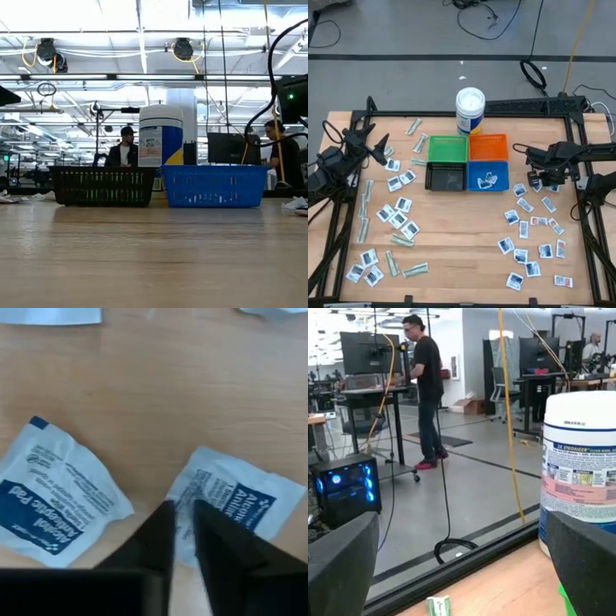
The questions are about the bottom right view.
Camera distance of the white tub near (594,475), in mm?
332
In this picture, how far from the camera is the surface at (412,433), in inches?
166.4
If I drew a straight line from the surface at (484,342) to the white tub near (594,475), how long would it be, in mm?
5225
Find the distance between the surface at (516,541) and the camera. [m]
0.431
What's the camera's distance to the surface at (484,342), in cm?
514.6
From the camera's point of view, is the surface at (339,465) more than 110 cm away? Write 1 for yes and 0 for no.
1
